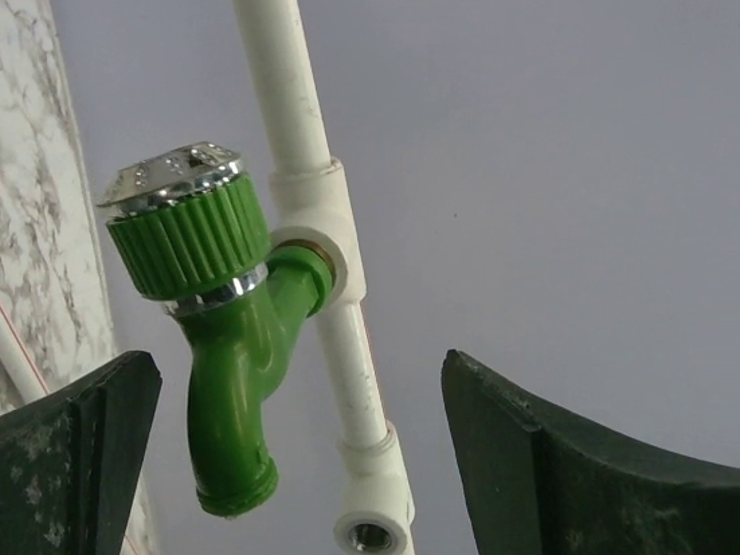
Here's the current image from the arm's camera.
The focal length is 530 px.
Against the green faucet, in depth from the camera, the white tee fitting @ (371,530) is farther.
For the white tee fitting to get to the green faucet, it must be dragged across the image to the left.
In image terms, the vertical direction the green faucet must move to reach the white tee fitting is down.
